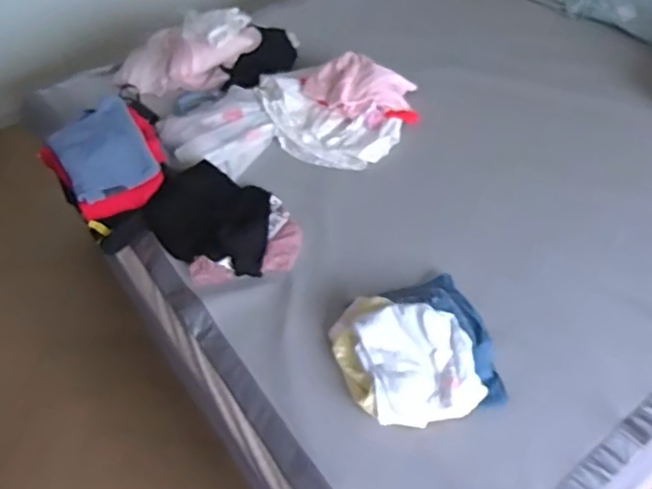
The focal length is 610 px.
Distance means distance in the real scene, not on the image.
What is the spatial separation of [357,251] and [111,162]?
0.60m

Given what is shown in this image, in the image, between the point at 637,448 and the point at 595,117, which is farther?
the point at 595,117

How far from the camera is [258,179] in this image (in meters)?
1.56

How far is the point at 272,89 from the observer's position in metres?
1.72

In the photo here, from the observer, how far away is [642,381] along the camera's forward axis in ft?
3.71

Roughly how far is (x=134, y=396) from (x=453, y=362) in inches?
43.68

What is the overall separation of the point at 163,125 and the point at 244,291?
0.62 metres

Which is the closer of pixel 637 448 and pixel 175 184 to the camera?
pixel 637 448

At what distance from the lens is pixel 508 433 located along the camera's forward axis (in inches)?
42.31

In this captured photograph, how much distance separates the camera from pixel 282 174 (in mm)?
1576

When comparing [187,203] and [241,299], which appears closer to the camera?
[241,299]

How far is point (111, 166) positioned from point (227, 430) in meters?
0.68

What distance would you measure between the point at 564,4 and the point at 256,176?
1.31 m

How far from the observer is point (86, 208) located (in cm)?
141.3

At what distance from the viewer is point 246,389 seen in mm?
1163

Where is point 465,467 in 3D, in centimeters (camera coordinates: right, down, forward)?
(23.7, 37.8, 103.3)

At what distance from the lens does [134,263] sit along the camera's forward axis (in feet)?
4.64

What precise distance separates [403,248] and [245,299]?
0.38 metres

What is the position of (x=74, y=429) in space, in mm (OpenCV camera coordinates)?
(-727, 536, 1795)

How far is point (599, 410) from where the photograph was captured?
1102 millimetres

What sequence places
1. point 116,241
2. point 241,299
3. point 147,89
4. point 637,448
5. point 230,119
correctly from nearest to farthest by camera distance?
point 637,448 < point 241,299 < point 116,241 < point 230,119 < point 147,89

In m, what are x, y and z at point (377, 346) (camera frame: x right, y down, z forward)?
(0.095, 0.187, 1.125)

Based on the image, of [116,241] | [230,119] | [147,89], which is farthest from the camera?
[147,89]
